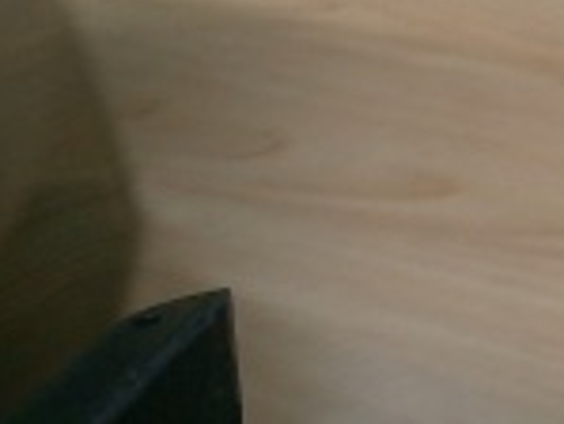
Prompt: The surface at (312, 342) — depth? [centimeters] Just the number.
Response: 17.7

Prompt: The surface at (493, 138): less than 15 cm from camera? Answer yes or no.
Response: no

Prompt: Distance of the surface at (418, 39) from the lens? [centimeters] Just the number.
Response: 24.9

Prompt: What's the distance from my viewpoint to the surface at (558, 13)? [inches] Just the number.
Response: 9.7

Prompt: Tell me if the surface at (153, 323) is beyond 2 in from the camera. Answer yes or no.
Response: yes

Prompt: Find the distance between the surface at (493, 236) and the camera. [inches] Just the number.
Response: 7.4

